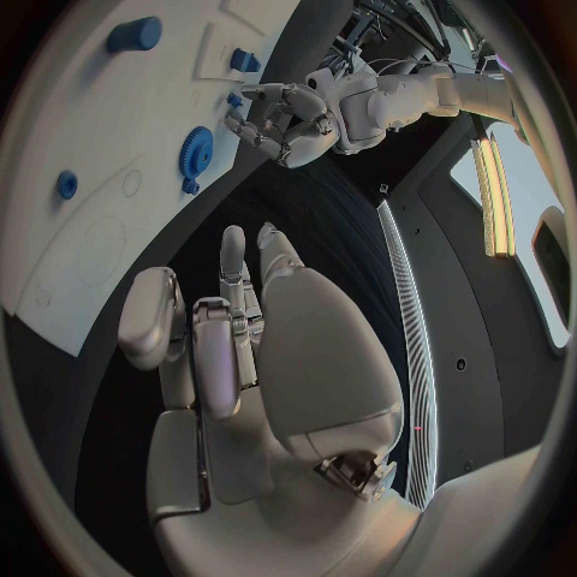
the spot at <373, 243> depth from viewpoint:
1.763 meters
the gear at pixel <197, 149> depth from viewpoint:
0.161 meters
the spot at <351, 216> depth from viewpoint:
1.647 meters
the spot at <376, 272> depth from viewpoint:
1.517 meters
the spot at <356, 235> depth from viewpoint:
1.524 meters
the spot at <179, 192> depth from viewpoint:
0.193 meters
